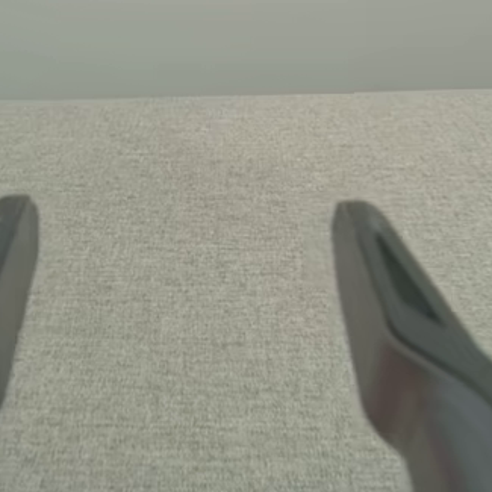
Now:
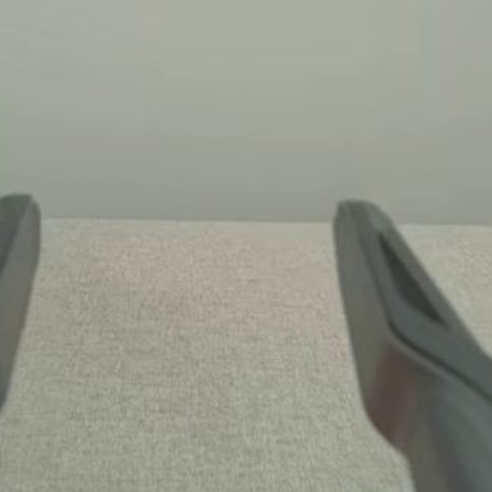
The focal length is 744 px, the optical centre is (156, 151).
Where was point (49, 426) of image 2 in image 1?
[142, 292]
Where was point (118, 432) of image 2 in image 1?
[217, 296]
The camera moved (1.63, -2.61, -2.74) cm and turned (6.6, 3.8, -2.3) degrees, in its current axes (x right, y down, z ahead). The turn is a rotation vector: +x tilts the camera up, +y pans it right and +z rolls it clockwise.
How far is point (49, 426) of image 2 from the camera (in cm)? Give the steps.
Match in image 1: (142, 292)
Lens distortion: small
With the camera's turn undone = (142, 292) rotated by (-6.6, -3.8, 2.3) degrees = (84, 382)
Parallax in y = 382 - 426 = -44 px
Pixels from centre = 382 - 151 = 231 px
Depth = (focal length · move down - pixels from centre · move ahead) / parallax = (744 · (-2.61) - 231 · (-2.74)) / (-44) = (-1941.84 - (-632.94)) / (-44) = -1308.9 / (-44) = 29.7 cm
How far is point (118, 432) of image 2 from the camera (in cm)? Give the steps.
Match in image 1: (217, 296)
Lens distortion: small
With the camera's turn undone = (217, 296) rotated by (-6.6, -3.8, 2.3) degrees = (161, 388)
Parallax in y = 388 - 432 = -44 px
Pixels from centre = 388 - 151 = 237 px
Depth = (focal length · move down - pixels from centre · move ahead) / parallax = (744 · (-2.61) - 237 · (-2.74)) / (-44) = (-1941.84 - (-649.38)) / (-44) = -1292.46 / (-44) = 29.4 cm
